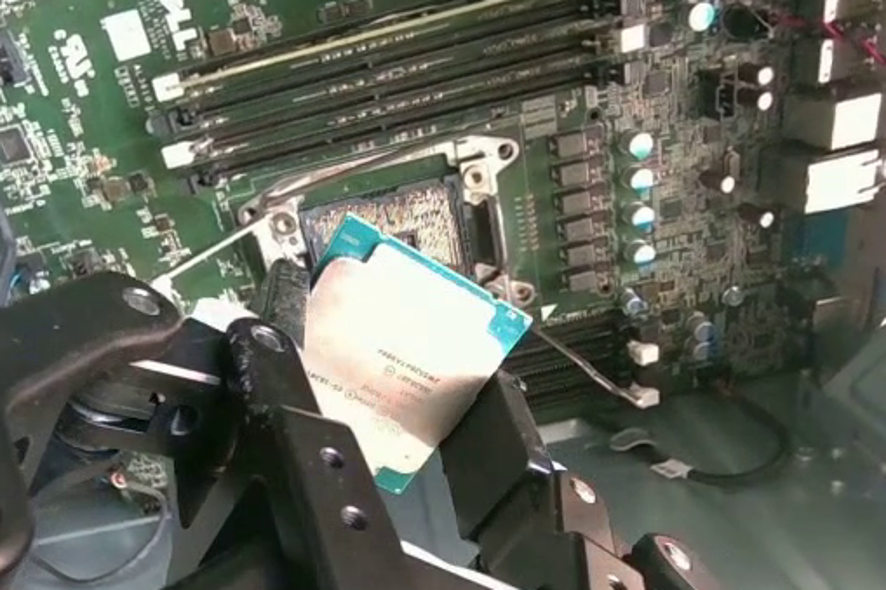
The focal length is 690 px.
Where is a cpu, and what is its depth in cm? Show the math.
Location: (406, 347)
Edge pixels: (311, 289), (466, 409)
Apparent size = sqrt((466 - 311)^2 + (409 - 289)^2) = 196 px
Actual size ≈ 4.1 cm
Depth = focal length * actual size / apparent size = 690 * 4.1 / 196 = 14.4 cm
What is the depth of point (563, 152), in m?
0.241
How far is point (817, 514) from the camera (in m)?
0.229
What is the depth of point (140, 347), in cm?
9.9
